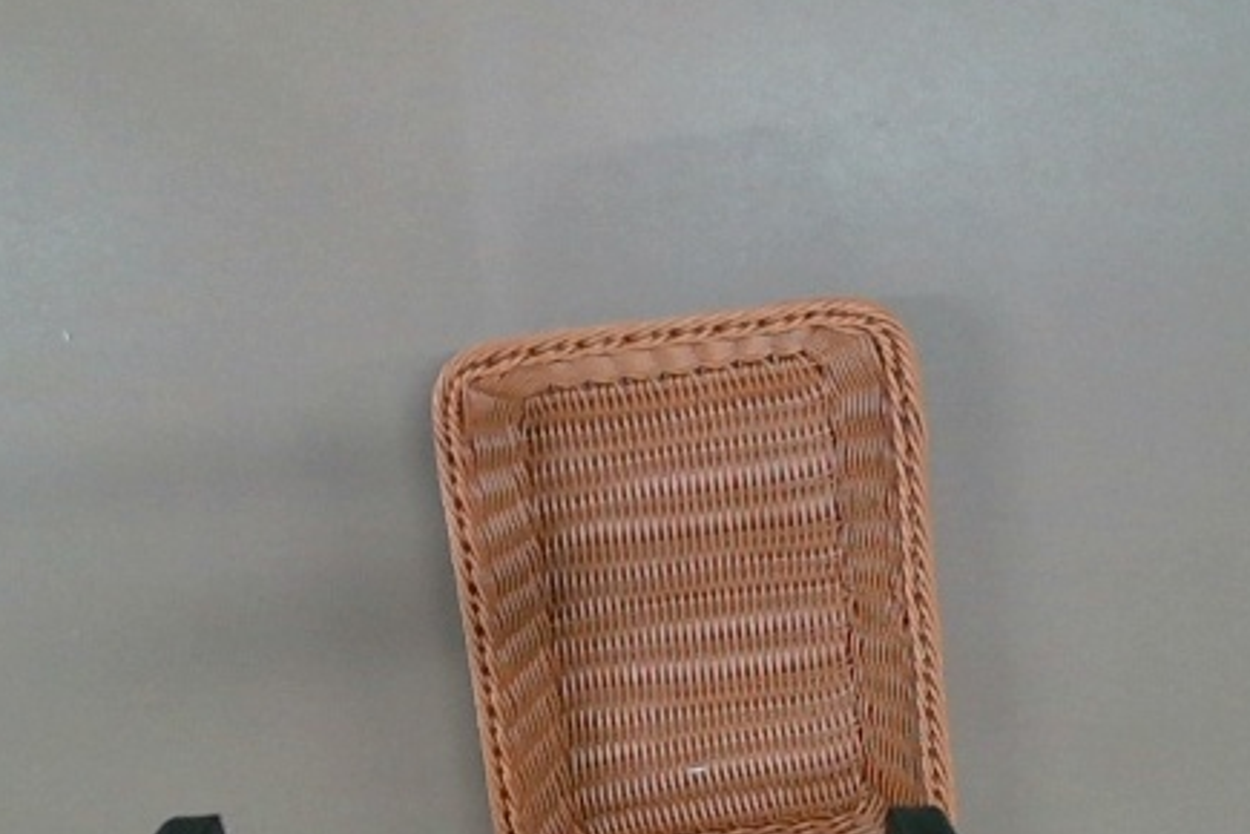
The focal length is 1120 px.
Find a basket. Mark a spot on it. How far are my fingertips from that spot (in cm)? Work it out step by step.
Where the fingertips would meet: pixel (560, 829), depth ≈ 16.4 cm
Basket: pixel (688, 498), depth ≈ 62.2 cm
Forward = object depth − fingertip depth = 62.2 − 16.4 = 45.8 cm
Right of the fingertips ≈ 4.1 cm
Down from the fingertips ≈ -1.8 cm
Straight-line distance = √(forward² + right² + down²) = √(45.8² + 4.1² + (-1.8)²) = 46.0 cm
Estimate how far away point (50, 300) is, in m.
0.62
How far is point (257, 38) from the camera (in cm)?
59.8
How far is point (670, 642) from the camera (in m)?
0.64
